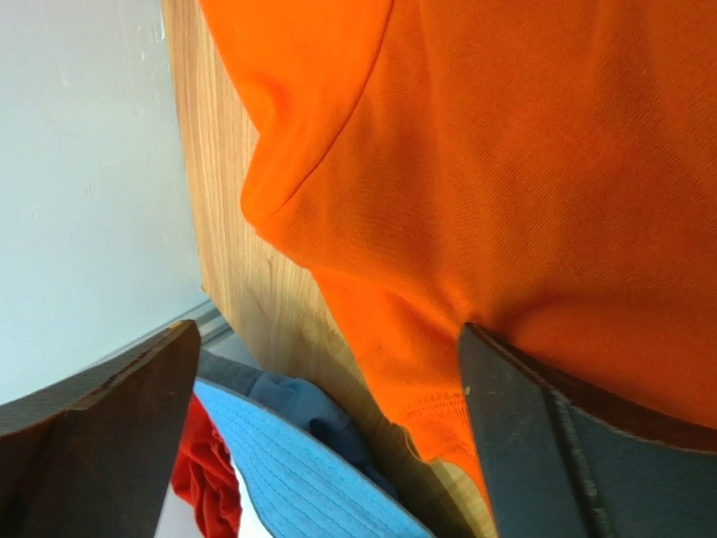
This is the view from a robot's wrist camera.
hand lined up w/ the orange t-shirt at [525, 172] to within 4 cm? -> No
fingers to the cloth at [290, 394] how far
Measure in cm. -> 15.6 cm
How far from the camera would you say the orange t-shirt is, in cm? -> 10.2 cm
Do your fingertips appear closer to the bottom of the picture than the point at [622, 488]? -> No
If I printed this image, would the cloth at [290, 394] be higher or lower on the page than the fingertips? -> Lower
